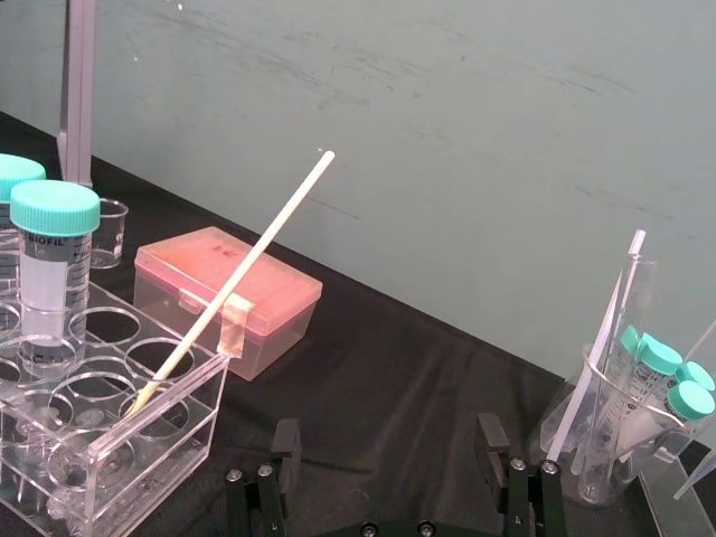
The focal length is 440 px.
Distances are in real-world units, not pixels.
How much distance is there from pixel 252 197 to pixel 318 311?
18.78 inches

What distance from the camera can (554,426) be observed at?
13.07 inches

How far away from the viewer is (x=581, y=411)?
0.310m

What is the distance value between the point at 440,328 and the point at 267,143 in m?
0.498

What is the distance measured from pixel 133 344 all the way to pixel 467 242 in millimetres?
582

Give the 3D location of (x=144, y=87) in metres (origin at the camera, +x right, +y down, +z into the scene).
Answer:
(-0.413, -0.357, 0.830)

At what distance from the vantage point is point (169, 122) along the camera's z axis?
0.837 meters

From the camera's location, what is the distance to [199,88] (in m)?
0.794

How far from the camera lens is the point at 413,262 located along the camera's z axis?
2.519 ft

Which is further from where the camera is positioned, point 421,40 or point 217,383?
point 421,40

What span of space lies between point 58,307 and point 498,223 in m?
0.614

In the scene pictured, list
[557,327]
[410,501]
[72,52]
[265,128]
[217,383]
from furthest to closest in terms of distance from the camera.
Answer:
[265,128] → [557,327] → [72,52] → [410,501] → [217,383]

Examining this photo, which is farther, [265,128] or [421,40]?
[265,128]

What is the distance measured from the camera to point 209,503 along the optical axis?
0.753ft

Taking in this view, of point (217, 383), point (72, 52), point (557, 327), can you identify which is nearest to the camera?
point (217, 383)

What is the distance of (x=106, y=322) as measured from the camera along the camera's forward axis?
31.9 cm

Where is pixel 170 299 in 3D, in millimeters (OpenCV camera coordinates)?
(-136, 17, 312)

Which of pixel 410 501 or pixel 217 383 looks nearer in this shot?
pixel 217 383

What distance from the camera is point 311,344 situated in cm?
37.8

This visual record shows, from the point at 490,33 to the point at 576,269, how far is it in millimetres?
371

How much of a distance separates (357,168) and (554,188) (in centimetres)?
31.3

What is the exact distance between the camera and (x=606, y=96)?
1.962 ft

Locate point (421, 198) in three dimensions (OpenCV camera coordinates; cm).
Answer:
(9.7, -12.7, 72.7)
